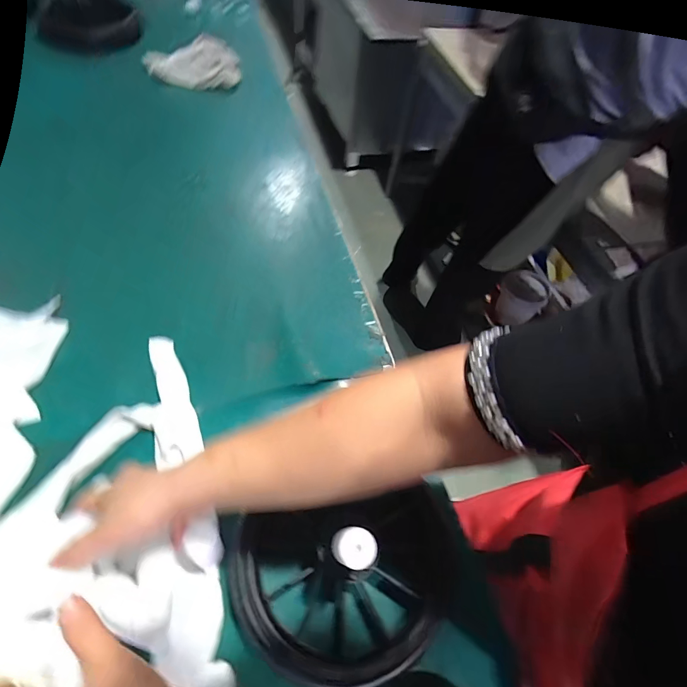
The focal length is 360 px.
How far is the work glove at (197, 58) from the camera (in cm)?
80.7
